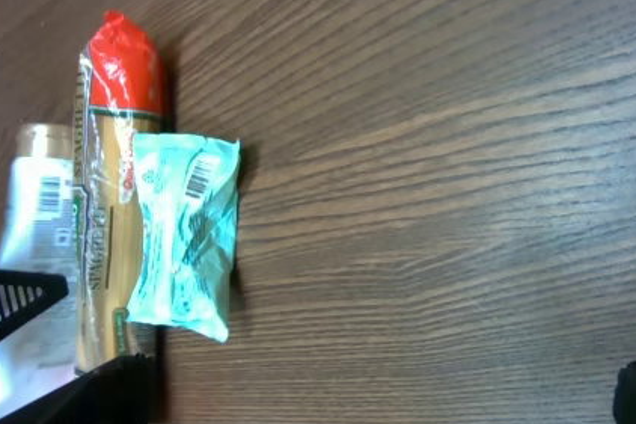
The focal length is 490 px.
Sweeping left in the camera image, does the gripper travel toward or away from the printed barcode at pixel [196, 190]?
toward
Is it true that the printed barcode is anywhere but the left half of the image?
no
